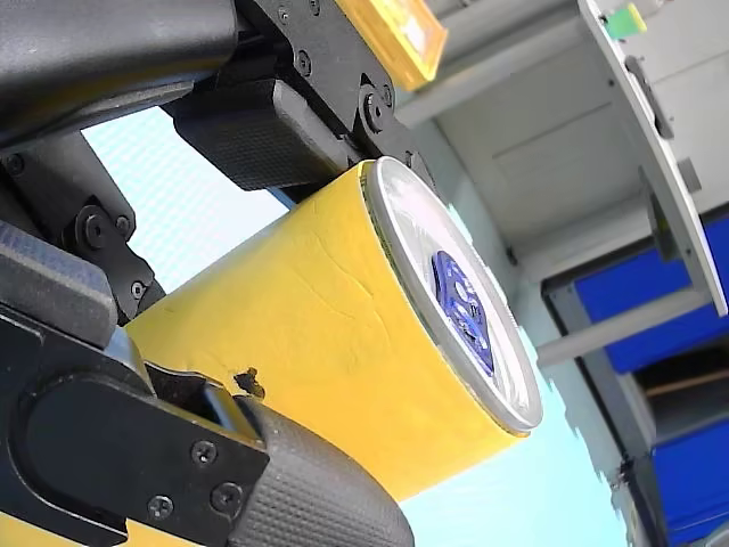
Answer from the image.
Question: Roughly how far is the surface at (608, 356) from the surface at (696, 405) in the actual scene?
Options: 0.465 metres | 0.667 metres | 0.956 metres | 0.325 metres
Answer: 0.667 metres

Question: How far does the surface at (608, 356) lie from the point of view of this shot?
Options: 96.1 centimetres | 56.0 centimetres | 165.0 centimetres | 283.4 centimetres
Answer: 283.4 centimetres

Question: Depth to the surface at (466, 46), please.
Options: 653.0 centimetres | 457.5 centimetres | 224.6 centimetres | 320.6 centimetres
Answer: 224.6 centimetres

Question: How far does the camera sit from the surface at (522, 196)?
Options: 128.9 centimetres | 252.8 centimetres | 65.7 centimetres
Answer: 252.8 centimetres

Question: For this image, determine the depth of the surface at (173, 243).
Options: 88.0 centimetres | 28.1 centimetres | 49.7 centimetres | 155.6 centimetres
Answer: 28.1 centimetres

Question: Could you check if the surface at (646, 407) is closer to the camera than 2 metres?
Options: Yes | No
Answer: No

